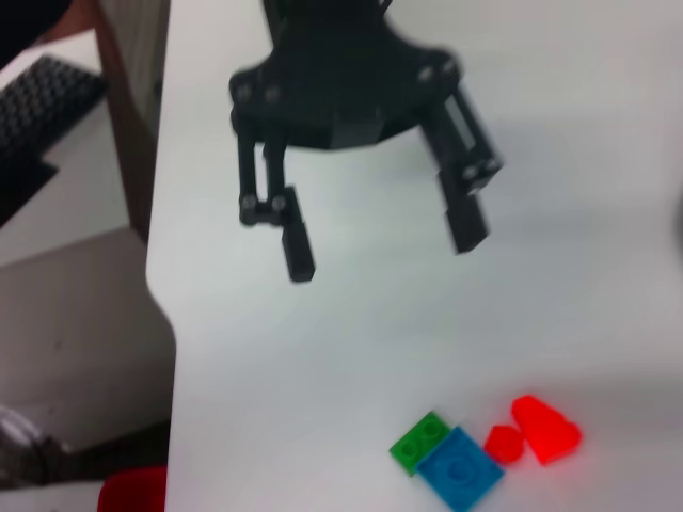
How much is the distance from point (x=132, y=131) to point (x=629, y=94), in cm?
64.4cm
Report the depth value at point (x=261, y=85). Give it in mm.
258mm
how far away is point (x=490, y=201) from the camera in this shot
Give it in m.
0.408m
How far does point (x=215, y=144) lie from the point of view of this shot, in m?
0.469m
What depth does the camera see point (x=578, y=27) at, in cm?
47.6cm
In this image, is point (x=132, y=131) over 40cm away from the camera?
yes
